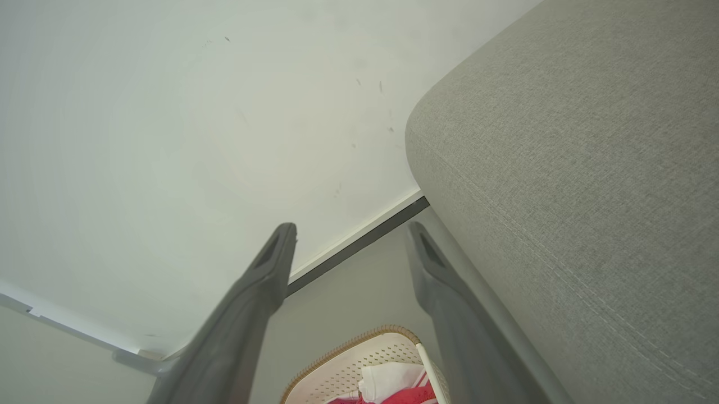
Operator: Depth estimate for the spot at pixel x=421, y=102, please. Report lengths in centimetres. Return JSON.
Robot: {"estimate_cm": 45.2}
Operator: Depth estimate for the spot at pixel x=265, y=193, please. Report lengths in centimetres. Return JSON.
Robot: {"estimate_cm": 67.8}
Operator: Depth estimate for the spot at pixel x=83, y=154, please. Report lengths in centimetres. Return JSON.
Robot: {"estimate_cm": 56.0}
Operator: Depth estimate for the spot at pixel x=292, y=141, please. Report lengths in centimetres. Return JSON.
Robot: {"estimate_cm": 61.2}
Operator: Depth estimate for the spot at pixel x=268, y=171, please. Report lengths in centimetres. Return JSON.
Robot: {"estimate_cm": 64.6}
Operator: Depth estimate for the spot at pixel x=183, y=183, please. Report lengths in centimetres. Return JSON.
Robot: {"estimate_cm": 63.2}
